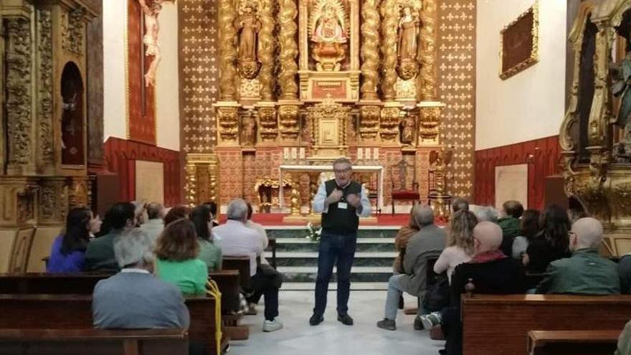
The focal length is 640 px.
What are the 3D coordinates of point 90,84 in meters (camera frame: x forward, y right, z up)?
(9.55, -3.34, 1.37)

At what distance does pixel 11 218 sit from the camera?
24.2ft

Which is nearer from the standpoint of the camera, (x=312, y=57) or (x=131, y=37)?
(x=131, y=37)

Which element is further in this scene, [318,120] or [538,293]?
[318,120]

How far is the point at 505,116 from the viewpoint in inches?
555

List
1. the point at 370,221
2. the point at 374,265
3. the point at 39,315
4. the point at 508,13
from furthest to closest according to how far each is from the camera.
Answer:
1. the point at 508,13
2. the point at 370,221
3. the point at 374,265
4. the point at 39,315

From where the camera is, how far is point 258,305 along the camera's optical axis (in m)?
7.37

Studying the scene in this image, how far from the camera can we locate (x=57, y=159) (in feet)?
26.2

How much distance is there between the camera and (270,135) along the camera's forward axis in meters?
15.5

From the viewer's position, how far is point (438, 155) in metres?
14.0

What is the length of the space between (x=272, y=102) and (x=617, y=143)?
9.11m

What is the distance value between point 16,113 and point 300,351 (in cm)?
466

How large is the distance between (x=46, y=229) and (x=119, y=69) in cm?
491

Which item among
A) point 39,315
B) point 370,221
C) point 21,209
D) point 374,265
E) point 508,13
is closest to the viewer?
point 39,315

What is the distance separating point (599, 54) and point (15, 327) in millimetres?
6442

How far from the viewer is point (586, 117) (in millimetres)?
8172

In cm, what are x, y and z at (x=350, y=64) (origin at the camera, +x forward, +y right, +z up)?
(1527, 84, 267)

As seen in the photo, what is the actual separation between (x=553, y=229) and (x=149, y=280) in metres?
3.17

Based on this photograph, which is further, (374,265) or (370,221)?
(370,221)

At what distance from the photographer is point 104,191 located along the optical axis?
9.48m

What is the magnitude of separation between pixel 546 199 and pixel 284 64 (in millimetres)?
7771

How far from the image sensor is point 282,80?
15.3 meters

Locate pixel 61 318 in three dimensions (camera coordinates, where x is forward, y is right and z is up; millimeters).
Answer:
(3939, -1558, -866)
